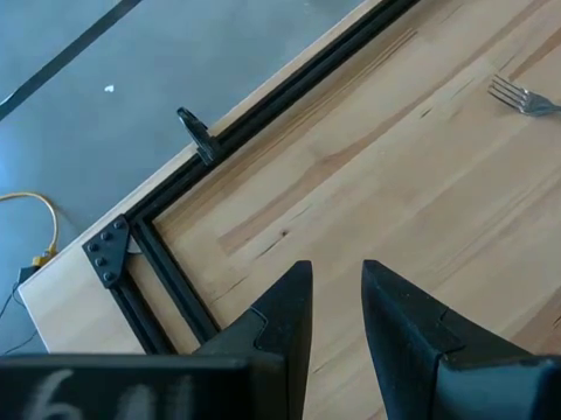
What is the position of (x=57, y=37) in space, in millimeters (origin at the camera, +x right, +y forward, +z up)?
(-989, 1749, 769)

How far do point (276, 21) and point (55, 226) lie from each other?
3.909 feet

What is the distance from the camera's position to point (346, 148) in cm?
41.2

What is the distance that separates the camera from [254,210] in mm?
427

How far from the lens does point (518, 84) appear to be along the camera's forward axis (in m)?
0.377

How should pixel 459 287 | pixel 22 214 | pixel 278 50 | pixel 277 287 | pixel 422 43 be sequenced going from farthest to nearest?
pixel 22 214, pixel 278 50, pixel 422 43, pixel 459 287, pixel 277 287

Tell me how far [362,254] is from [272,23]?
1.344 m

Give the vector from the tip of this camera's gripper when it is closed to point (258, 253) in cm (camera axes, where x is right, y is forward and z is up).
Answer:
(-4.1, 30.8, -2.8)

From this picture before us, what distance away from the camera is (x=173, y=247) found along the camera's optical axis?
0.444 m

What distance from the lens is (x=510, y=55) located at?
0.384 m

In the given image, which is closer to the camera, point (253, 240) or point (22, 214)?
point (253, 240)

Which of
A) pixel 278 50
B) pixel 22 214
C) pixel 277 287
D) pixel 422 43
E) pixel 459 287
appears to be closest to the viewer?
pixel 277 287

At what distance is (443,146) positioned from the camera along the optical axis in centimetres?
38.5

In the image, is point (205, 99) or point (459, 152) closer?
point (459, 152)

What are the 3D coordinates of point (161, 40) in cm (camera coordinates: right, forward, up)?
(-48.8, 160.0, 70.4)

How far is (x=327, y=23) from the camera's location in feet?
4.655

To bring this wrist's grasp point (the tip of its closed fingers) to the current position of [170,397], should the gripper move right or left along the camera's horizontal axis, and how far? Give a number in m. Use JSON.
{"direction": "left", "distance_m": 0.028}

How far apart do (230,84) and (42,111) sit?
0.861 m

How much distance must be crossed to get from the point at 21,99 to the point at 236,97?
101.2cm

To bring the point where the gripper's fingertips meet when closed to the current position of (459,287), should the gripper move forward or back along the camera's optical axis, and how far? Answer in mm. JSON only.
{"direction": "forward", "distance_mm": 248}

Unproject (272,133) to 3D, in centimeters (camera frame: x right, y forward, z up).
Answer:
(-0.8, 43.8, 8.8)

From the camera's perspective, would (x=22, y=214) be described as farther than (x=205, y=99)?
Yes

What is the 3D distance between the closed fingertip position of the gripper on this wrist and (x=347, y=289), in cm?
28.7

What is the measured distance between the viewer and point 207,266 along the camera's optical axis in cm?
42.9

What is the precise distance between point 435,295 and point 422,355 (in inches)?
12.96

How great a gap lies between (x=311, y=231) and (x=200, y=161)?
0.153 meters

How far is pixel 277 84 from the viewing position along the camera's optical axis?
0.438m
